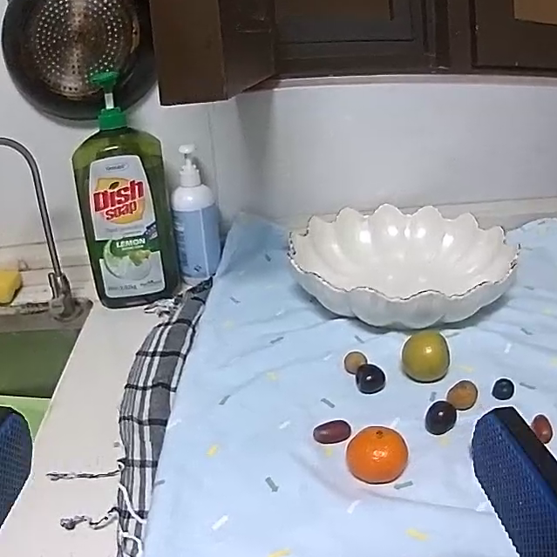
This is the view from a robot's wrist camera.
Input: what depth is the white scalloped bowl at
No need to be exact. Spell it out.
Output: Seventy-one centimetres.
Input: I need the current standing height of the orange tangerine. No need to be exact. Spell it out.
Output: Three centimetres.
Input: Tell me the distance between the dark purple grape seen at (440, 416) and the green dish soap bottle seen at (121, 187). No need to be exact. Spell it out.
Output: Forty-three centimetres.
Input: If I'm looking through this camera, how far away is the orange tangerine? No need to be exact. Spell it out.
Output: Thirty-seven centimetres.
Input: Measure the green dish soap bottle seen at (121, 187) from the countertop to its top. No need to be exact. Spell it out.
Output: Twenty-one centimetres.
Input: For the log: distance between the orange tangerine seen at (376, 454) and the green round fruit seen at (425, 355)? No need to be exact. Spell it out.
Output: Thirteen centimetres.
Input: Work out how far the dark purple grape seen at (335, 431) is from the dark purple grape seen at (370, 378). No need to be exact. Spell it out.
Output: Seven centimetres.
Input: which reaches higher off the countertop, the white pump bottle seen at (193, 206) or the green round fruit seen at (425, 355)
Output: The white pump bottle.
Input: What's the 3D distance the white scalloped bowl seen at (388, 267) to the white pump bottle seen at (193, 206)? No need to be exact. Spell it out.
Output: Twenty-seven centimetres.
